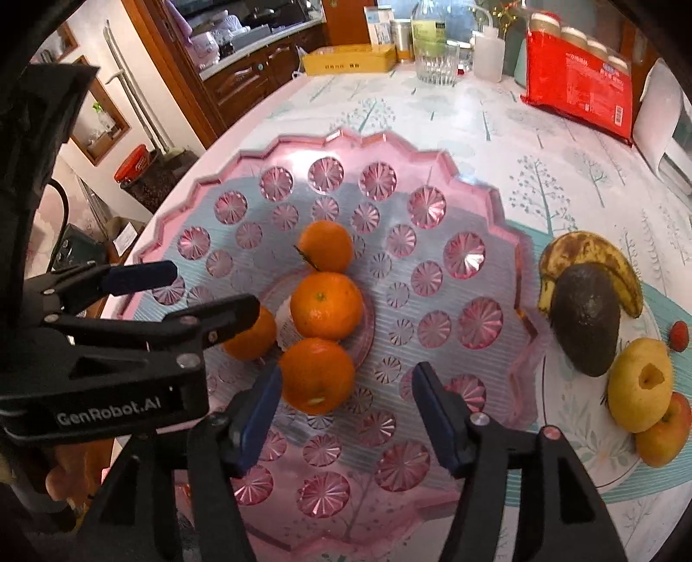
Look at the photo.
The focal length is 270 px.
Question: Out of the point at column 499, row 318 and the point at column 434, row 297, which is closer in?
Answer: The point at column 499, row 318.

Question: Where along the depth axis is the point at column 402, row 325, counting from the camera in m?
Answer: 0.171 m.

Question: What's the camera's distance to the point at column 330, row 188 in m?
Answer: 0.198 m.

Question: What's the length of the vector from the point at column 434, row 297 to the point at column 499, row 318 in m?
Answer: 0.048 m.

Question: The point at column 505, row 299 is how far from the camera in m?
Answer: 0.119 m.

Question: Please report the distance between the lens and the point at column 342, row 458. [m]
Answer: 0.126 m.

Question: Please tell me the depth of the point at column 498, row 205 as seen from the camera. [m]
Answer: 0.128 m.

